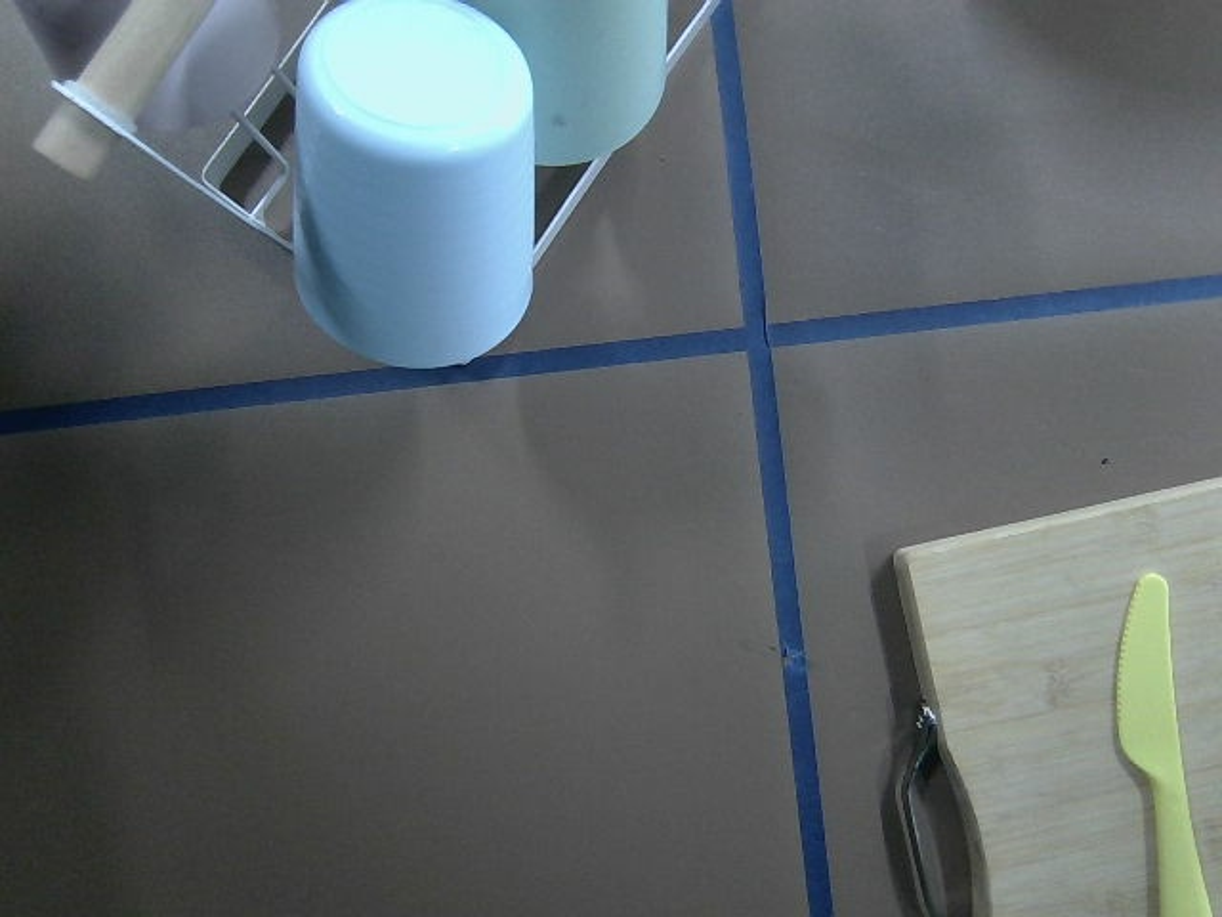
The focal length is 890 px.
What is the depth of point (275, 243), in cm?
37.2
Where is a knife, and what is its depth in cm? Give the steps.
Location: (1148, 725)
Edges: (1126, 752), (1179, 745)
Apparent size = √((1179 - 1126)² + (752 - 745)²) = 53 px
Real size ≈ 2.1 cm
Distance from the camera = focal length × real size / apparent size = 890 × 2.1 / 53 = 35.3 cm
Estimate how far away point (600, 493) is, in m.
0.37
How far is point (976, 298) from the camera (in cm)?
36.9
